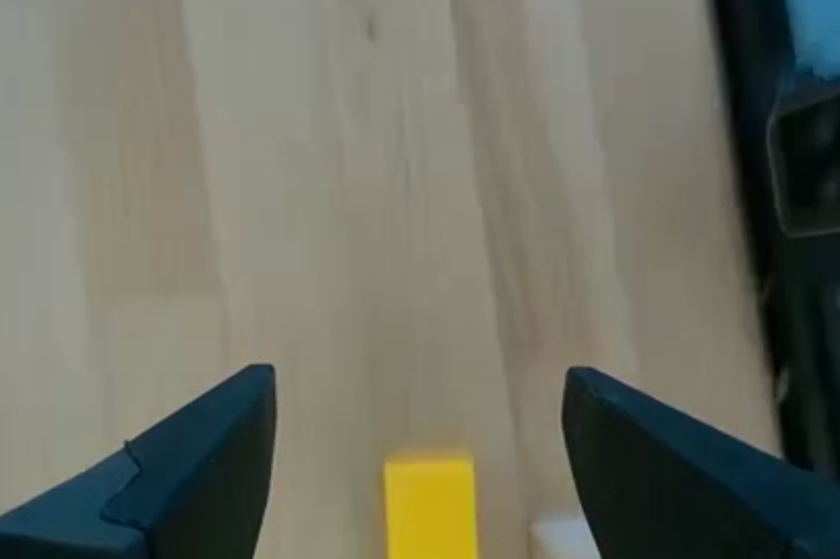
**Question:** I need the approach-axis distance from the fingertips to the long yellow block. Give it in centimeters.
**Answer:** About 9.7 cm, forward only.

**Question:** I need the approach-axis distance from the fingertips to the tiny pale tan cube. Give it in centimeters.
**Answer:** About 10.5 cm, forward only.

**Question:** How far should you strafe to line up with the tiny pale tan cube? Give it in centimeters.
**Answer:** Looks like 6.7 cm right.

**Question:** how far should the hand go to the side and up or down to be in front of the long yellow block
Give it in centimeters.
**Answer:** That's 1.7 cm right and 11.5 cm down.

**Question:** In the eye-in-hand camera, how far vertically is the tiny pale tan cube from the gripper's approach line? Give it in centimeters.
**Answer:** 12.5 cm down in the wrist view.

